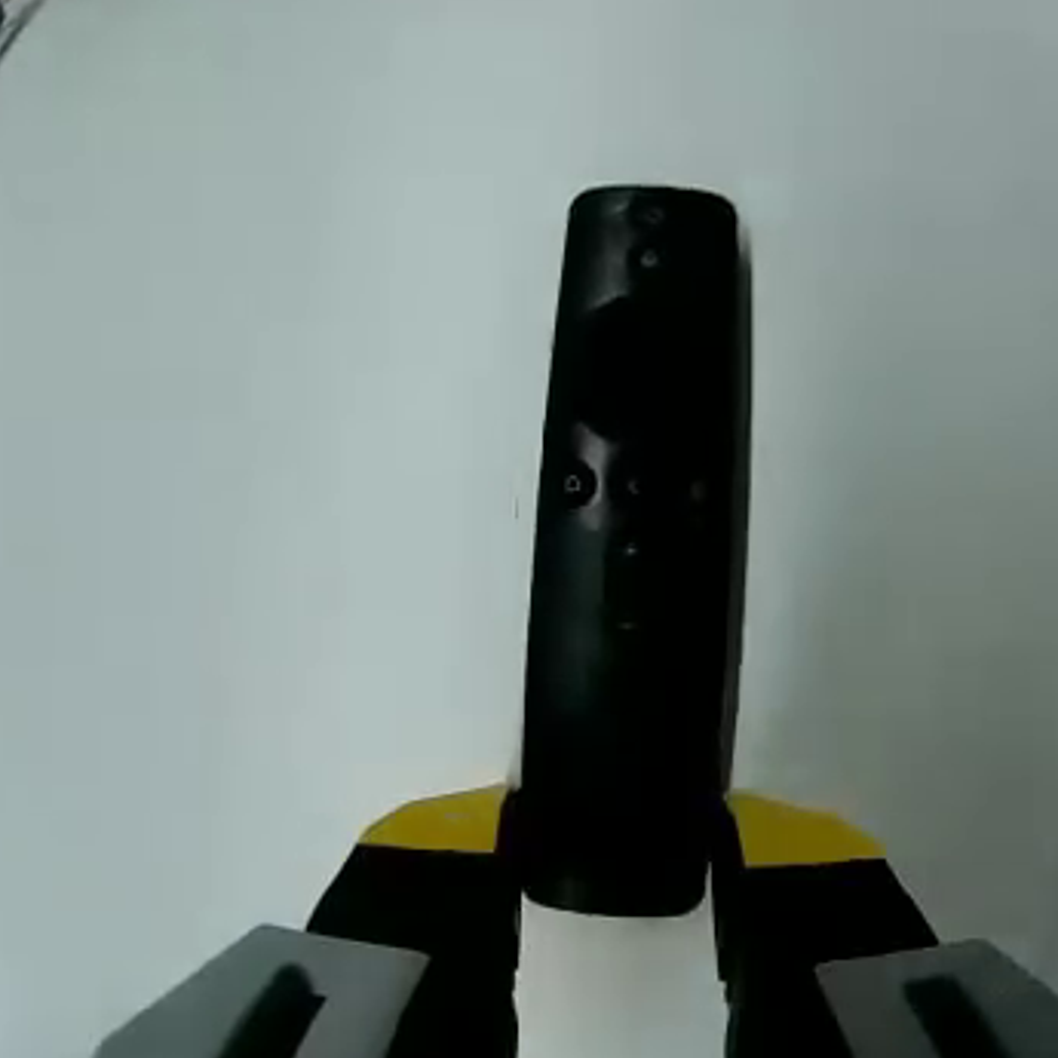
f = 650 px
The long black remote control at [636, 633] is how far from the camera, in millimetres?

about 106mm

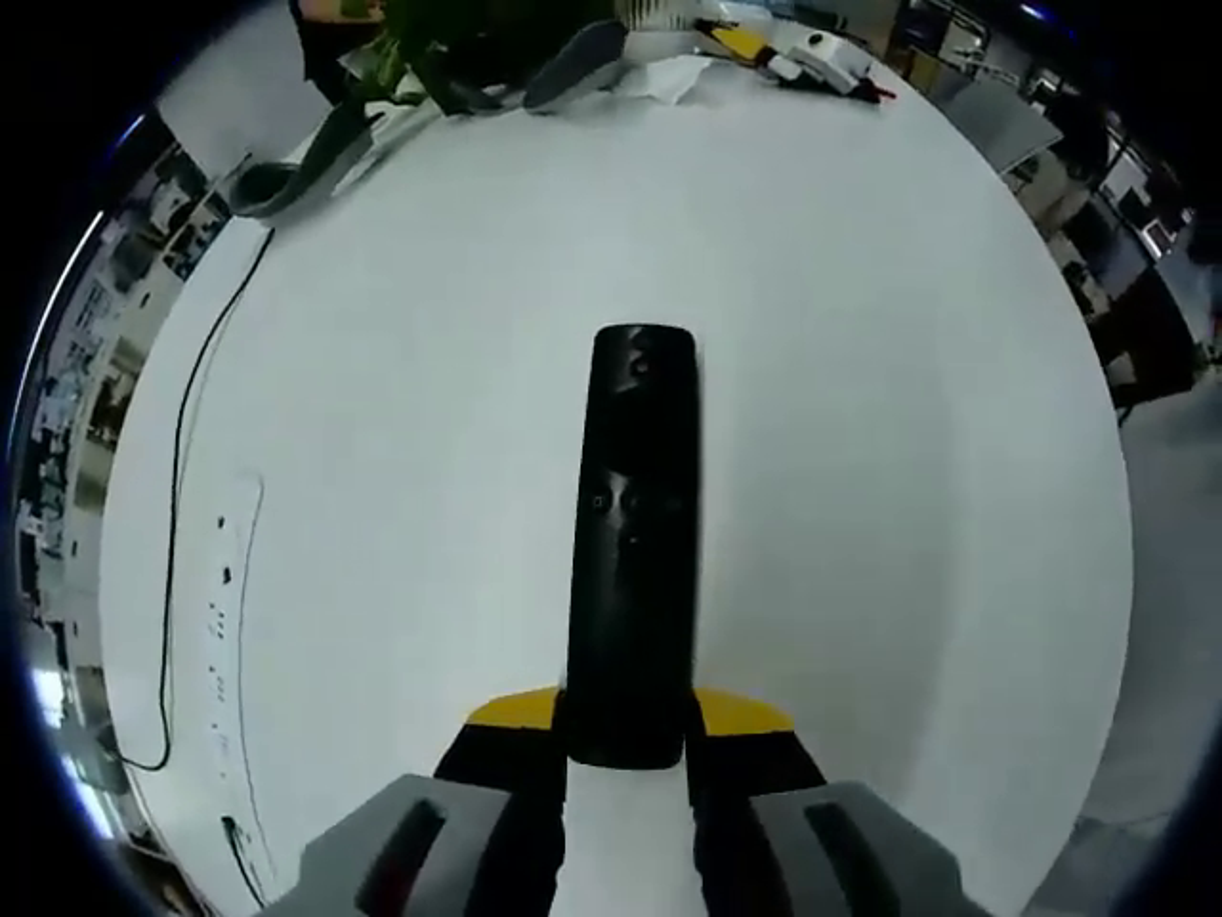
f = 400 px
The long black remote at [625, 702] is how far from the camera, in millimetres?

about 100mm

